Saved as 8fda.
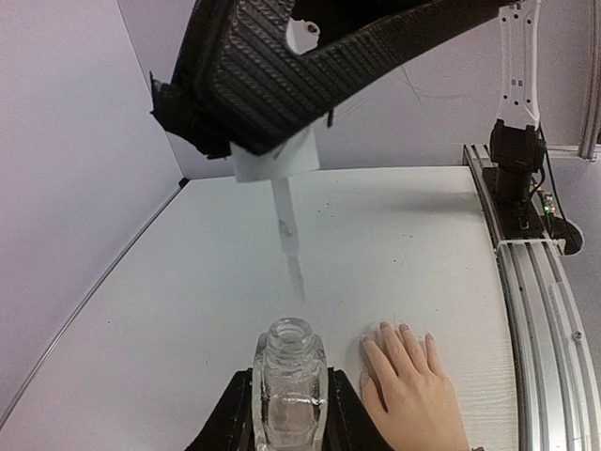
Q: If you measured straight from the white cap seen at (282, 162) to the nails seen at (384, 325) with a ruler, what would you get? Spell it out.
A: Thirty-four centimetres
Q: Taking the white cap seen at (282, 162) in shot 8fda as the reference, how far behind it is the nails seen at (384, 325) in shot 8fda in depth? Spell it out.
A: Thirty centimetres
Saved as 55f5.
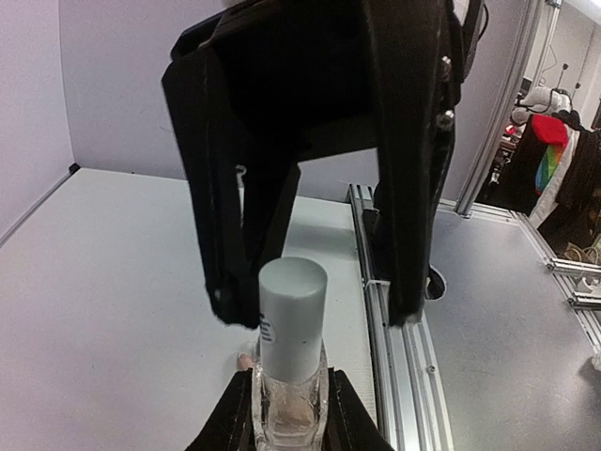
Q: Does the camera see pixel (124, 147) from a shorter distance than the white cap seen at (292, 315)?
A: No
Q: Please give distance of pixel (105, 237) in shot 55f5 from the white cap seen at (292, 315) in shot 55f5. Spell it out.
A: Fifty-nine centimetres
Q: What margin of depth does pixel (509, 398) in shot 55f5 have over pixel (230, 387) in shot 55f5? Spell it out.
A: Twenty-eight centimetres
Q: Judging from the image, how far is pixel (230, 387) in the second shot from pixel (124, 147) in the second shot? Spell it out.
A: Seventy-nine centimetres
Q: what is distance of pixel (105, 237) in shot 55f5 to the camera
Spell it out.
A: Fifty-three centimetres
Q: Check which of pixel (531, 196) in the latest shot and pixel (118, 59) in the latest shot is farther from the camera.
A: Pixel (531, 196) in the latest shot
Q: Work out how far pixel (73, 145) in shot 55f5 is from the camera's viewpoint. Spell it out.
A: Seventy-one centimetres
